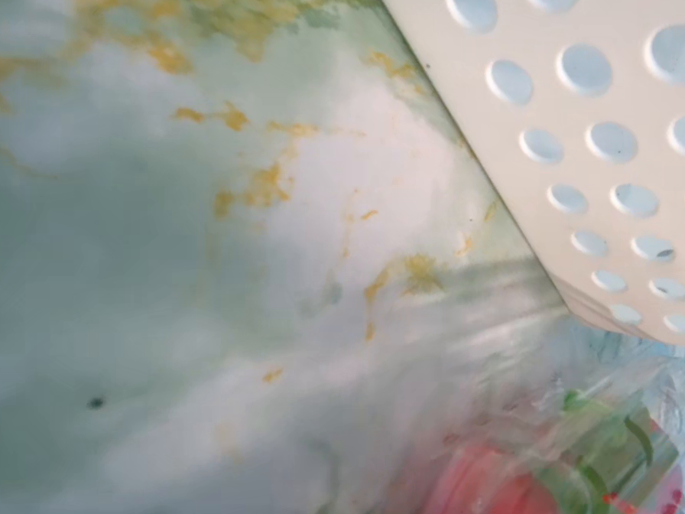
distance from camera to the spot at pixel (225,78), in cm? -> 8.7 centimeters
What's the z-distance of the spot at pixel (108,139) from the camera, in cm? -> 7.8 centimeters
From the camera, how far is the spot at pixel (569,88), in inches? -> 3.4 inches
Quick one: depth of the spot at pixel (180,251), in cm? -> 8.4 centimeters
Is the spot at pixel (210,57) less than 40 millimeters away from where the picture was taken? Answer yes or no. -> no
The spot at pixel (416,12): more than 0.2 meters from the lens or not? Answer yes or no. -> no
